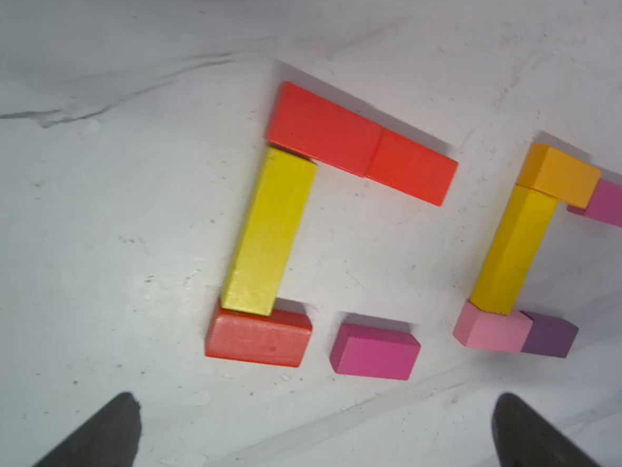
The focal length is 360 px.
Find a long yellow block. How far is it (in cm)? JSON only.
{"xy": [277, 202], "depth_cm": 19.5}
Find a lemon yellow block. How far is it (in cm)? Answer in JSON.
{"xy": [530, 207], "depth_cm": 25.3}
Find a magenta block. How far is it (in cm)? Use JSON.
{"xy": [372, 352], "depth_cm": 24.4}
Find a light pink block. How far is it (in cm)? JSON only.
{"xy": [484, 330], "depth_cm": 27.1}
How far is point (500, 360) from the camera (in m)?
0.310
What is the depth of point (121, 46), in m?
0.167
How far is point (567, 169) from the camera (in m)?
0.254
